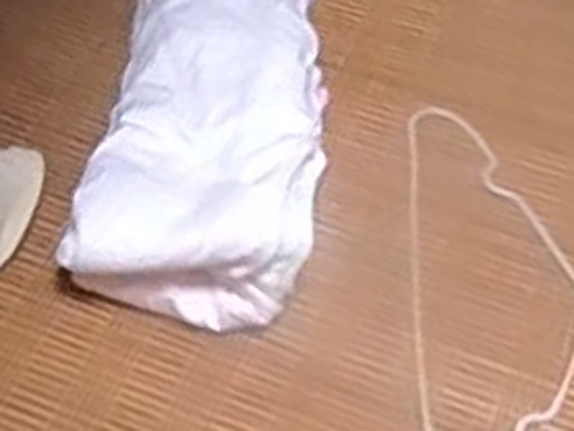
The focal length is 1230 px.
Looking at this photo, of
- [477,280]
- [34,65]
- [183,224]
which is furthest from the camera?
[34,65]

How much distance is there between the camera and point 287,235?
0.699m

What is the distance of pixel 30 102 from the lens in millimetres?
840

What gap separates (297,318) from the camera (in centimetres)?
75.1

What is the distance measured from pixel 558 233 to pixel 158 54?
10.69 inches

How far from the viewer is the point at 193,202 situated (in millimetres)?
703

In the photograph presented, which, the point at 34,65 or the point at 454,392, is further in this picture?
the point at 34,65

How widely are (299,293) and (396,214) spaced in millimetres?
86

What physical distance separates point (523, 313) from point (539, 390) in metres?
0.051

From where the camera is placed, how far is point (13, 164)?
751 mm

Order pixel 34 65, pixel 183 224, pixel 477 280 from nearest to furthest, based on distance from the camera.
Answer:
pixel 183 224 → pixel 477 280 → pixel 34 65

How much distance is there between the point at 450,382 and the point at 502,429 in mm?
38

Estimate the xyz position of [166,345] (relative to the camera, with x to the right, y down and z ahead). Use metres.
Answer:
(-0.071, 0.076, 0.731)

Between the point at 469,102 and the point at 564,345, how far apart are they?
7.61 inches

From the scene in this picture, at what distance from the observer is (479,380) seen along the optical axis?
2.386ft

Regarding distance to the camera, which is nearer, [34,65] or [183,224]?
[183,224]

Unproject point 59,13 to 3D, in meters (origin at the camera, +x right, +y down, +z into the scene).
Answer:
(-0.166, -0.148, 0.885)

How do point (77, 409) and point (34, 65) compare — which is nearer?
point (77, 409)

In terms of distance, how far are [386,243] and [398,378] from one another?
0.091 metres

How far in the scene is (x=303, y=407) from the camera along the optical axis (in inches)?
28.26

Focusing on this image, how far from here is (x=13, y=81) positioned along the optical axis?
33.29 inches

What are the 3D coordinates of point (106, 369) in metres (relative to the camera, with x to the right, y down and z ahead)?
(-0.104, 0.089, 0.712)

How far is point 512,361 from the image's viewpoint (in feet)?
2.409
